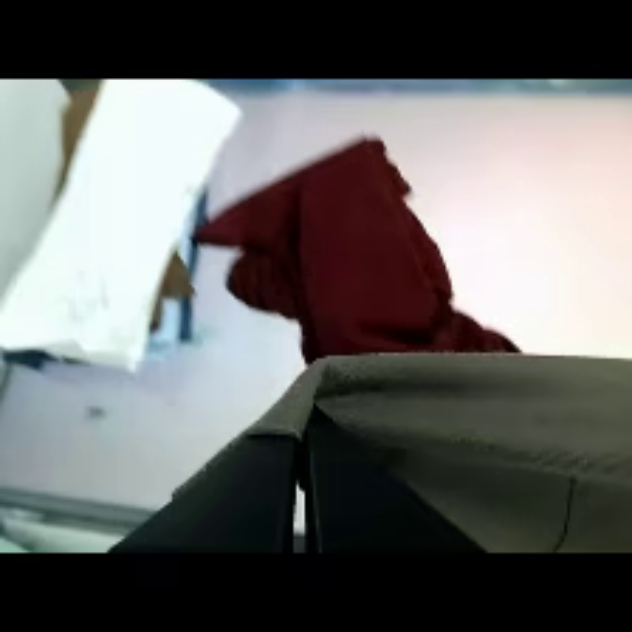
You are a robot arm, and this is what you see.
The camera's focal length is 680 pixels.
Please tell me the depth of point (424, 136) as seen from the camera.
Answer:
70.8 centimeters.
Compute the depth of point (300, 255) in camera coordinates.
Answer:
62.2 centimeters.
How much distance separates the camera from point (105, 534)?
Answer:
62.4 centimeters.
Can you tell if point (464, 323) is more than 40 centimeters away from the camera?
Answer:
Yes.
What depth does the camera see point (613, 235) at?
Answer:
62.5 centimeters.
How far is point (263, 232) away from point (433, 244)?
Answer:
16.0 centimeters.
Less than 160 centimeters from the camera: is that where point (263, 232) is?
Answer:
Yes.
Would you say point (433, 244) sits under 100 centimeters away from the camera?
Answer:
Yes.
